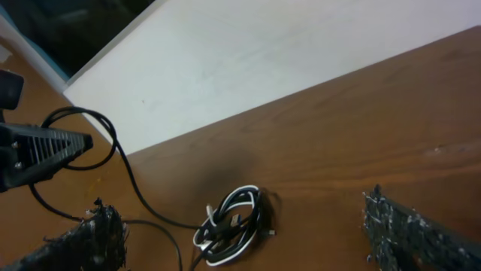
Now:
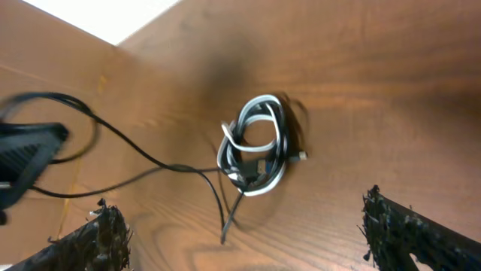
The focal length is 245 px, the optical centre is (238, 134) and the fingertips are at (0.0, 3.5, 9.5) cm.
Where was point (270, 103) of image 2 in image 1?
[251, 190]
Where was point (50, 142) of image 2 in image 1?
[77, 144]
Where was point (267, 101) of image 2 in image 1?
[250, 189]
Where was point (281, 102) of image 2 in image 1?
[260, 192]
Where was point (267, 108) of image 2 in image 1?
[249, 194]
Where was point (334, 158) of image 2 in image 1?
[299, 233]
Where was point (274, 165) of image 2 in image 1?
[245, 233]
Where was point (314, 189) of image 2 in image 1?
[280, 261]
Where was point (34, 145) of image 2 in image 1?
[65, 142]
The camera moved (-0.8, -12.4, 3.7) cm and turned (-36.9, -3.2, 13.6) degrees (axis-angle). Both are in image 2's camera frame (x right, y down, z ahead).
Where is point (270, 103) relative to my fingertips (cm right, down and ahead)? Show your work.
Same point in image 1: (251, 190)
Lens distortion: small
With the camera's turn undone = (251, 190) rotated by (36.9, 3.2, -13.6) degrees = (260, 19)
Parallax in y = 19 − 103 = -84 px
Pixels from centre = 19 − 134 = -115 px
Depth = (focal length × move down − pixels from centre × move ahead) ÷ parallax = (245 × (-12.4) − (-115) × 3.7) ÷ (-84) = (-3038 − (-425.5)) ÷ (-84) = -2612.5 ÷ (-84) = 31.1 cm
Right of the camera = (x − centre x) × depth ÷ focal length = (270 − 238) × 31.1 ÷ 245 = 4.1 cm
Down from the camera = (y − centre y) × depth ÷ focal length = (103 − 134) × 31.1 ÷ 245 = -3.9 cm
From the fingertips = (right, down, depth) − fingertips = (4.1, -3.9, 31.1) − (0.0, 3.5, 9.5) = (4.1, -7.4, 21.6) cm
Between the fingers? no
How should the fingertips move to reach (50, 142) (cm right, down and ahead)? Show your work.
Same point in image 1: (77, 144)
Lens distortion: small
With the camera's turn undone = (77, 144) rotated by (36.9, 3.2, -13.6) degrees = (62, 16)
Parallax in y = 16 − 142 = -126 px
Pixels from centre = 16 − 134 = -118 px
Depth = (focal length × move down − pixels from centre × move ahead) ÷ parallax = (245 × (-12.4) − (-118) × 3.7) ÷ (-126) = (-3038 − (-436.6)) ÷ (-126) = -2601.4 ÷ (-126) = 20.6 cm
Right of the camera ≈ -16.0 cm
Down from the camera ≈ 0.7 cm
From the fingertips = (right, down, depth) − fingertips = (-16.0, 0.7, 20.6) − (0.0, 3.5, 9.5) = (-16.0, -2.8, 11.1) cm
Between the fingers? no
